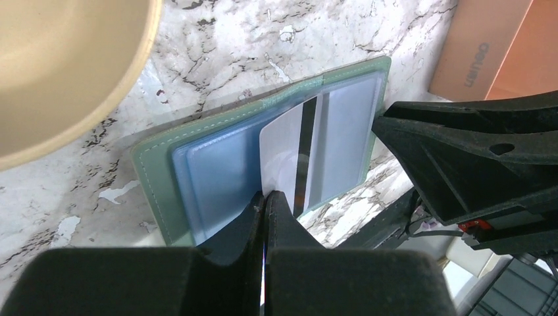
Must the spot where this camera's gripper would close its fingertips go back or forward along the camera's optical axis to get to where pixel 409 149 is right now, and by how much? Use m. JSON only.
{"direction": "forward", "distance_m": 0.034}

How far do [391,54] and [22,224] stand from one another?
20.4 cm

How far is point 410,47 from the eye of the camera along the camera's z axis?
0.628ft

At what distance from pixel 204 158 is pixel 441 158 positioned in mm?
136

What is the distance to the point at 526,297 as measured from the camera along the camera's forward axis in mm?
2059

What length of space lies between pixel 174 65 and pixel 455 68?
0.208 meters

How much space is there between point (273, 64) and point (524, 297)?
2813mm

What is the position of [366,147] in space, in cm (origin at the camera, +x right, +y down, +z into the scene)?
(6.1, -1.0, 20.6)

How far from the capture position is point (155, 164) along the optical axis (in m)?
0.113

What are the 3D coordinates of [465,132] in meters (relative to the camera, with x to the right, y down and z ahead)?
(0.099, -0.016, 0.152)

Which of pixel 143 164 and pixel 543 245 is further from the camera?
pixel 543 245

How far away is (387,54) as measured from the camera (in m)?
0.180

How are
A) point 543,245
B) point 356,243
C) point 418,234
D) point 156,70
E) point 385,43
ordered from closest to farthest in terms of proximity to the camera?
1. point 156,70
2. point 543,245
3. point 385,43
4. point 356,243
5. point 418,234

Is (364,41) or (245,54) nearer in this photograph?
(245,54)

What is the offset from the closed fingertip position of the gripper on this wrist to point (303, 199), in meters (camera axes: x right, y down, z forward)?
(0.021, 0.006, 0.039)

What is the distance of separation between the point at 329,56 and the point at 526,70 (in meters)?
0.182

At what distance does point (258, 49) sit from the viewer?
123 mm

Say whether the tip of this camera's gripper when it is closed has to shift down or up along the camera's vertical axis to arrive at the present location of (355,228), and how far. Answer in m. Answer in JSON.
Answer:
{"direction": "down", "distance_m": 0.049}

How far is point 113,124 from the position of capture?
10.2 centimetres

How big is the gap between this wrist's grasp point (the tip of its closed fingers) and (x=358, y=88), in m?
0.085

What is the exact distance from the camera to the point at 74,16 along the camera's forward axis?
0.079 meters

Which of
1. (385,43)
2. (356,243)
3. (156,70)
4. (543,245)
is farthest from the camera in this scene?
(356,243)

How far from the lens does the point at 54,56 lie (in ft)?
0.260

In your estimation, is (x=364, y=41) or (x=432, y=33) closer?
(x=364, y=41)

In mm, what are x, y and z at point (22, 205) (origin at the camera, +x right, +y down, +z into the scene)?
(-89, 15, 97)

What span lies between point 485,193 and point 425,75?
0.354 feet

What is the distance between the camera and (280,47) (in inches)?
5.09
